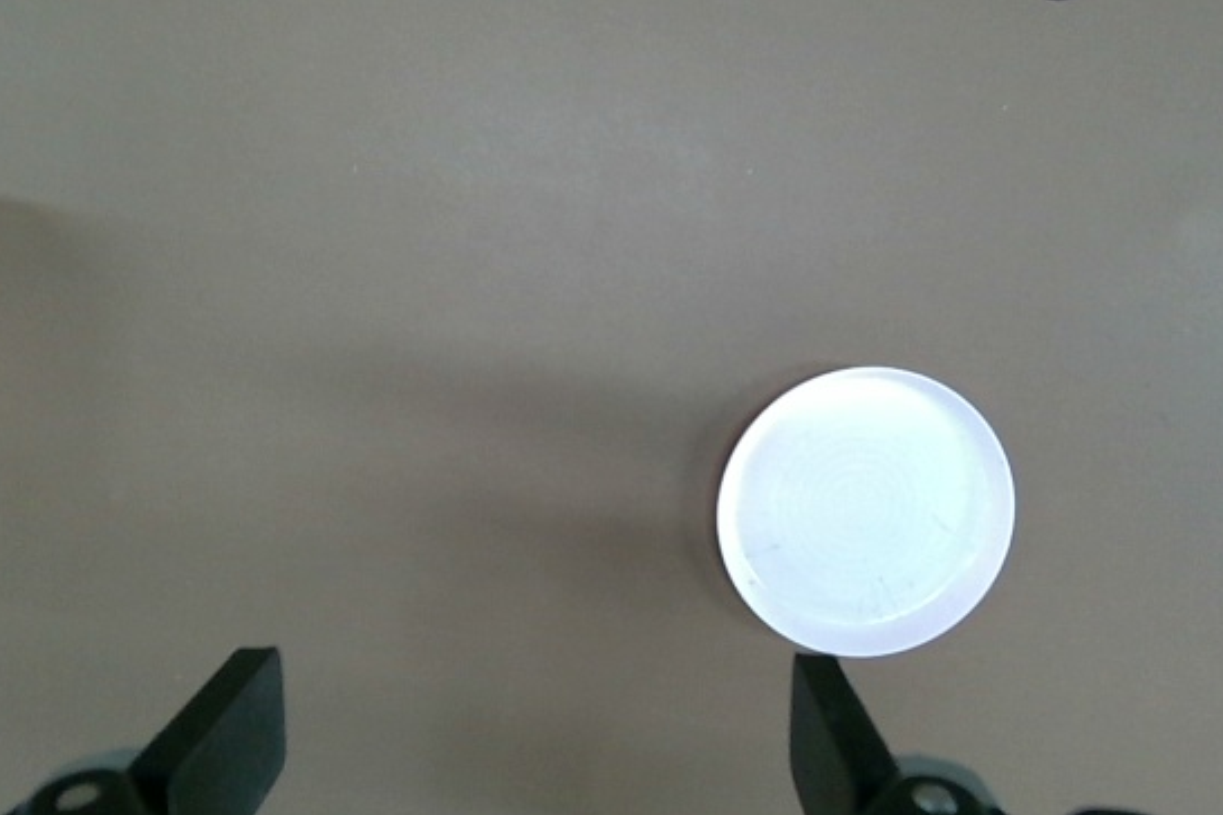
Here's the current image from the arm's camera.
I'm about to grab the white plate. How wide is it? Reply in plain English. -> To fit around the white plate, the fingers should spread 0.186 m.
